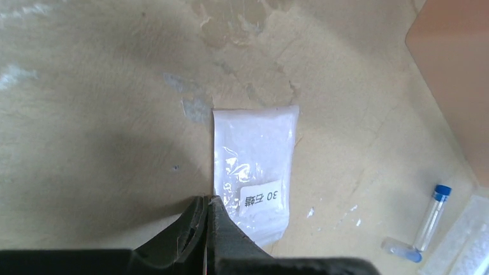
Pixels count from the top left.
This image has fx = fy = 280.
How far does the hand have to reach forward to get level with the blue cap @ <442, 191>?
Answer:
9.3 cm
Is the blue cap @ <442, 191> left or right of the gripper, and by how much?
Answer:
25.3 cm right
